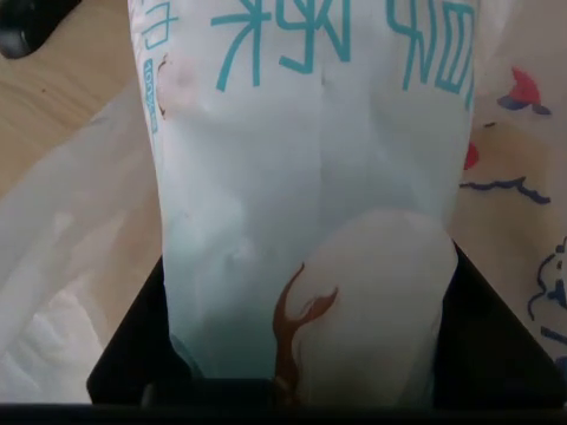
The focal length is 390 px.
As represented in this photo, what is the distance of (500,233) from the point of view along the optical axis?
16.4 cm

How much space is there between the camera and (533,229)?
6.32 inches

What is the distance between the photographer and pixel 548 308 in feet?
0.487

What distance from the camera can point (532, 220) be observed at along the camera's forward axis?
0.532ft

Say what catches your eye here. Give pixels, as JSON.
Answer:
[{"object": "white plastic shopping bag", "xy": [31, 294]}]
